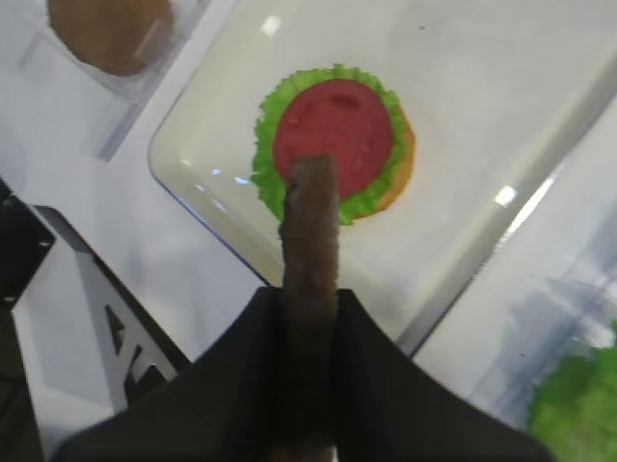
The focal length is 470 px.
Depth reading at the surface at column 473, row 116?
1. 0.300 m
2. 0.091 m
3. 0.166 m
4. 0.050 m
1.
What's the depth of the surface at column 388, row 69 in this frame?
1. 0.185 m
2. 0.105 m
3. 0.327 m
4. 0.577 m
3.
Please report the distance between the lens and the surface at column 149, row 304.
1. 1.909 m
2. 1.118 m
3. 0.384 m
4. 0.655 m
3.
